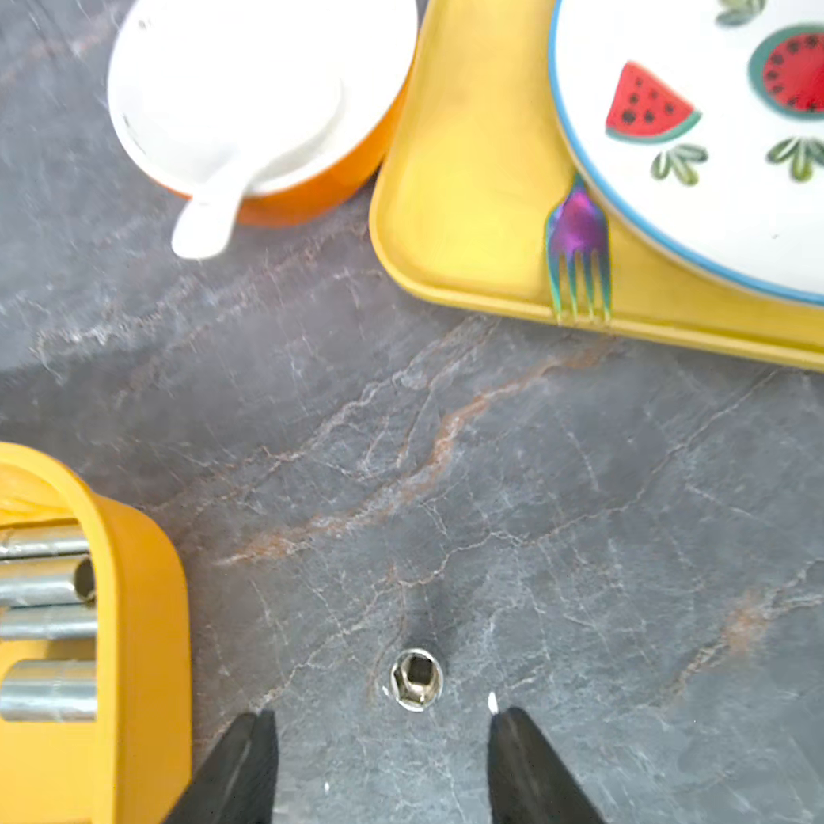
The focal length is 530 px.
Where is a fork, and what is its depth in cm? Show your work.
Position in the image: (578, 222)
Edge pixels: (547, 251), (609, 248)
Span in the image = sqrt((609 - 547)^2 + (251 - 248)^2) = 62 px
Physical span ≈ 2.3 cm
Distance from the camera = focal length * physical span / span in the image = 530 * 2.3 / 62 = 19.7 cm
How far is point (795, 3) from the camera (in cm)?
21.0
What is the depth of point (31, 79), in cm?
29.1
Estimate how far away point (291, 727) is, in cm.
18.9
